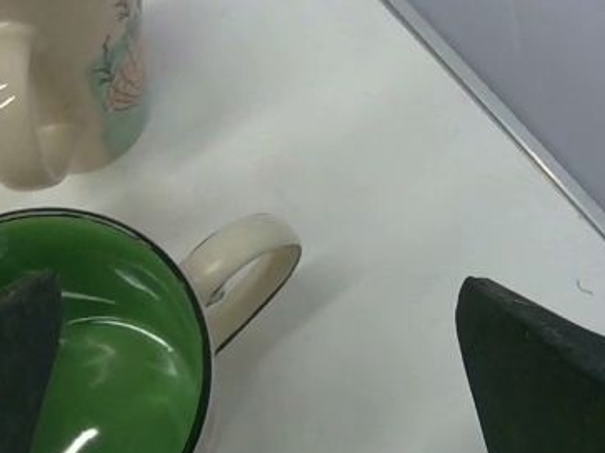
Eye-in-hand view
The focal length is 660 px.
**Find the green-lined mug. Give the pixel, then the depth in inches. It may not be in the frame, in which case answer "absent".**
(129, 387), 10.9 inches

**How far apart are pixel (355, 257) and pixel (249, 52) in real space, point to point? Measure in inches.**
5.2 inches

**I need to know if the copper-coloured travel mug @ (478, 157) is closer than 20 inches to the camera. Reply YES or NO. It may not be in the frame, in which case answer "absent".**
absent

